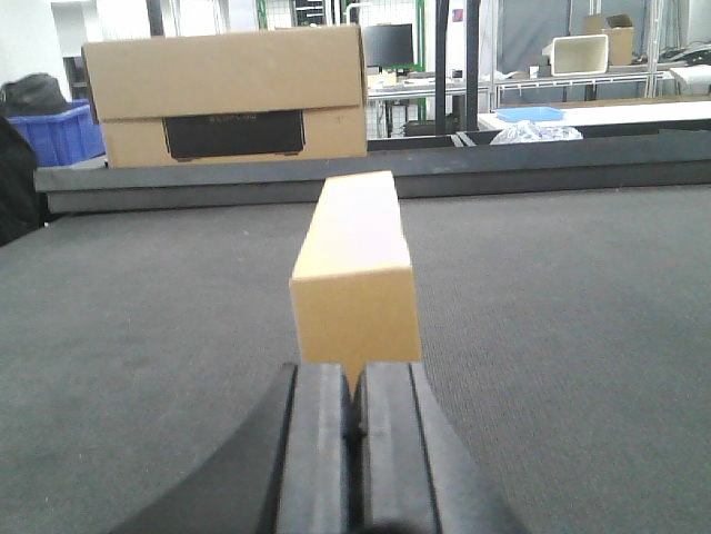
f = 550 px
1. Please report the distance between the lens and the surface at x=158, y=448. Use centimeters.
The camera is 37.4 cm from the surface at x=158, y=448.
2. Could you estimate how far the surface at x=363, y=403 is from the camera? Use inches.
The camera is 3.8 in from the surface at x=363, y=403.
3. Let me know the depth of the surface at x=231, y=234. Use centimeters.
Approximately 84.2 cm.
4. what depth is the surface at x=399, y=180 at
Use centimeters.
Around 96.5 cm.
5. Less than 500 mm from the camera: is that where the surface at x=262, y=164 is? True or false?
False
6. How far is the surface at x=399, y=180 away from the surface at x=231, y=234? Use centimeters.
Best guess: 31.2 cm.
